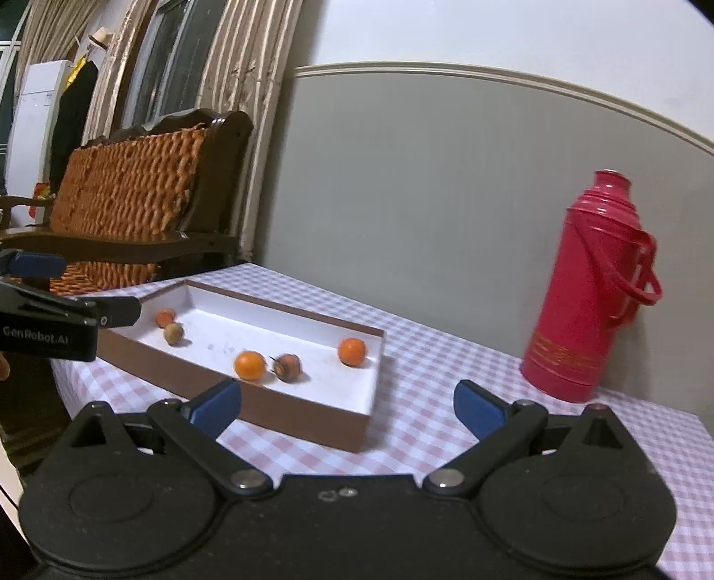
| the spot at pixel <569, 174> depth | 20.6 inches |
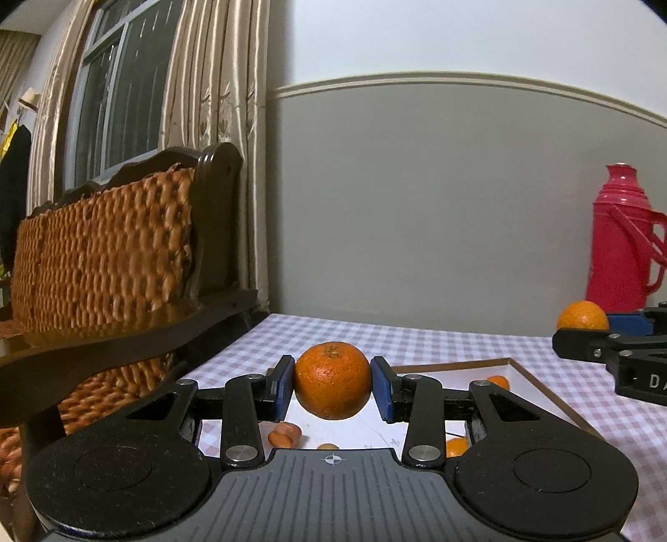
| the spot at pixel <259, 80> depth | 24.2 inches |
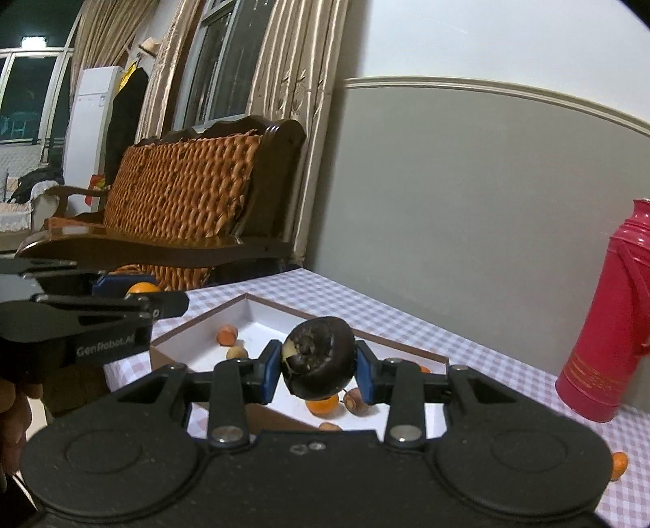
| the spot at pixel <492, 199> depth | 21.3 inches |
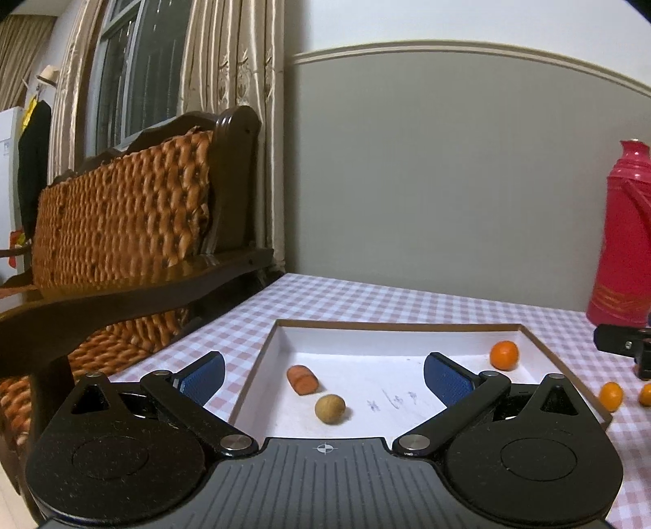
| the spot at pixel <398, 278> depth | 26.5 inches |
